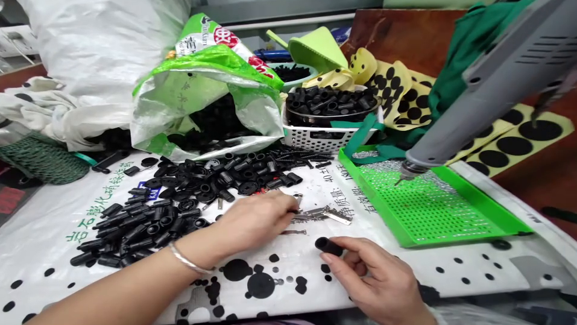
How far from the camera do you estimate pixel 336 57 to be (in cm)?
50.4

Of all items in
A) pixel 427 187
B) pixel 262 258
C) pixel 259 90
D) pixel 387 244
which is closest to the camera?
pixel 262 258

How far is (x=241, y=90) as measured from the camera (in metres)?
0.307

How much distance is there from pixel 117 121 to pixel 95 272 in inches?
14.11

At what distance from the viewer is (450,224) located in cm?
30.4

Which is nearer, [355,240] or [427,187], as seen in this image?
[355,240]

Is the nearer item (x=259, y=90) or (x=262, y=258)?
(x=262, y=258)

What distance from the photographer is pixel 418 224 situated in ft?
0.981

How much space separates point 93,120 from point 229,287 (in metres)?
0.456

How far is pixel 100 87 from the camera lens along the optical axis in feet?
1.184

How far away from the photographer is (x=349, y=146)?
14.05 inches

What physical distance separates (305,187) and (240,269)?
0.205 m

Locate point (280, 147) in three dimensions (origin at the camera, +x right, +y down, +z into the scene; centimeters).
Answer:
(-1.8, -4.2, 40.5)

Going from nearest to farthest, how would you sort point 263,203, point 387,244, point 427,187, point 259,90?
1. point 263,203
2. point 387,244
3. point 259,90
4. point 427,187

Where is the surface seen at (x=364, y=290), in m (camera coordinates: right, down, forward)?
(0.073, 0.166, 0.185)

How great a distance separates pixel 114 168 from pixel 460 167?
2.315 ft

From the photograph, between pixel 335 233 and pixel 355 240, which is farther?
pixel 335 233

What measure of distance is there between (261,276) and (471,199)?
352mm

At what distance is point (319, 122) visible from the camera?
464 mm

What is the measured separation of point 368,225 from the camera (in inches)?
11.85

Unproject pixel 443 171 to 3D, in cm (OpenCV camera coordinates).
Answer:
(26.8, 2.4, 37.8)

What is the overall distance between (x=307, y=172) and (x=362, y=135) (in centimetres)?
13.1

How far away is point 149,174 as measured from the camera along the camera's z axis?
38.4cm
